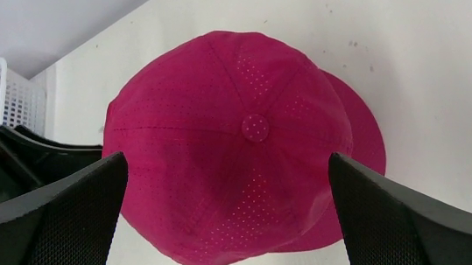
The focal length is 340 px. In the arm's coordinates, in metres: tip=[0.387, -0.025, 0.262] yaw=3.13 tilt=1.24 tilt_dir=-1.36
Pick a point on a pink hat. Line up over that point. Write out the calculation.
Pink hat: pixel (228, 128)
Spot straight below the gripper: (271, 167)
Offset right in the picture ≈ -0.016 m
Offset up in the picture ≈ 0.020 m
Picture right, in the arm's axes = (cos(yaw), sin(yaw)) = (cos(3.13), sin(3.13)) = (-1.000, 0.012)
Picture up, in the arm's axes = (-sin(yaw), cos(yaw)) = (-0.012, -1.000)
Move = offset right × picture right + offset up × picture up = -0.016 × (-1.000, 0.012) + 0.020 × (-0.012, -1.000) = (0.016, -0.020) m
Goal = tip + move = (0.387, -0.025) + (0.016, -0.020) = (0.403, -0.045) m
Distance to move = √(0.016² + (-0.020)²) = 0.026 m
Lined up already (within 0.02 m)? 0.026 ≥ 0.02, so no
